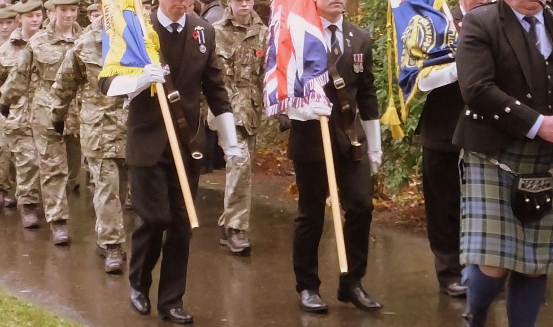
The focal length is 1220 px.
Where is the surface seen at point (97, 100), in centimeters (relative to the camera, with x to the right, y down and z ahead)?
(-136, -47, 920)

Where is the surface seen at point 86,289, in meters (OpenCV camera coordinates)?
(-1.33, 0.89, 8.58)

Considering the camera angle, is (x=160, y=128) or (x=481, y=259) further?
(x=160, y=128)

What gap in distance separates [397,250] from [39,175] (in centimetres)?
325

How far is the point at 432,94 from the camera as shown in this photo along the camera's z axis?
26.9 ft

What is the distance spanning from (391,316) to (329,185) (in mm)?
963

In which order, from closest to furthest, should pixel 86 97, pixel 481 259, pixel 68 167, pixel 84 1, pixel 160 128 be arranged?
pixel 481 259, pixel 160 128, pixel 86 97, pixel 68 167, pixel 84 1

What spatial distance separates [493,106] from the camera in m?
6.04

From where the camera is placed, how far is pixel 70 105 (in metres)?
10.3

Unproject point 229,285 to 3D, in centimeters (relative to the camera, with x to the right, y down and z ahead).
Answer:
(-33, 86, 869)

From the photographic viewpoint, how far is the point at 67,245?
999 cm

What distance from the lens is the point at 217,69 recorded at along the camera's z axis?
7.95m

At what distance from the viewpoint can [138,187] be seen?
7.66 metres

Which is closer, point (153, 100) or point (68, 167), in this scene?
point (153, 100)

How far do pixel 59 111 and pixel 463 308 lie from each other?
332 centimetres

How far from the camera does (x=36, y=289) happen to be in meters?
8.58

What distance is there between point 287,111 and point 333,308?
1355 mm

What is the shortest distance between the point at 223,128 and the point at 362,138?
2.92 feet

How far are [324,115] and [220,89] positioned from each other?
34.6 inches

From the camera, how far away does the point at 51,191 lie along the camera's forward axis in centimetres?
1005

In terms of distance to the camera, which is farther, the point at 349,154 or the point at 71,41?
the point at 71,41

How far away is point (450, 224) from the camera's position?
27.3 ft

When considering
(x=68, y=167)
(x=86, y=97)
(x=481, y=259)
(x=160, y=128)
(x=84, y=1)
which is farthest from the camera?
(x=84, y=1)
